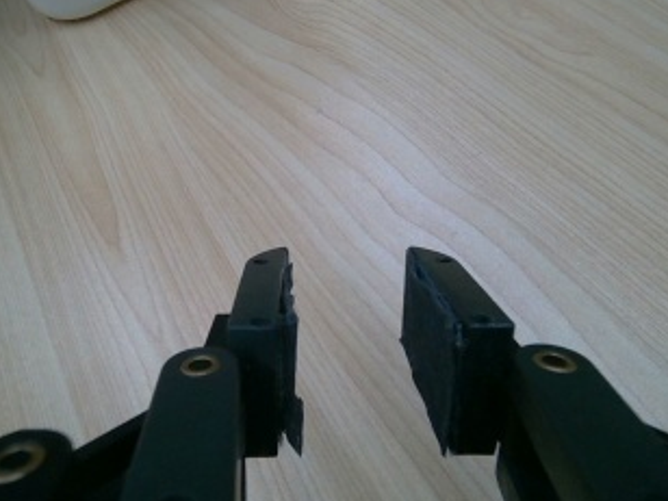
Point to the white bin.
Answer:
[70,5]

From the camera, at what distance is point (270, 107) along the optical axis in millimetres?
231

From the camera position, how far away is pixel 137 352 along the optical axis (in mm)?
173

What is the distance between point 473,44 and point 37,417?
25.5cm

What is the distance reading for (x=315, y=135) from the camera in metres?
0.219

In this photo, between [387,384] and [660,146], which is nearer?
[387,384]

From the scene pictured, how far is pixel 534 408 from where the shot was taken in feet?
0.210

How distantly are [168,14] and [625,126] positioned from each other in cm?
25.1

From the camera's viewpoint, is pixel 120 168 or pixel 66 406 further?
pixel 120 168

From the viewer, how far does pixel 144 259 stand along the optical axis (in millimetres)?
193

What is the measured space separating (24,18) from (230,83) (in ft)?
0.543

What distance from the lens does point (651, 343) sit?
0.162 meters

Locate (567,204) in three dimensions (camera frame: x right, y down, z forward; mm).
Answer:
(91, -18, 191)

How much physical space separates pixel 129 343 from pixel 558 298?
159 millimetres

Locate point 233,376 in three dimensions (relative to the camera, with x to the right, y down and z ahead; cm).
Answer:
(-1.5, 1.8, 6.7)

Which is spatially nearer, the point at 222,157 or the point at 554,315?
the point at 554,315

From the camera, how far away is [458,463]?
148 millimetres

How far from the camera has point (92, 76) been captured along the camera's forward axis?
255 millimetres
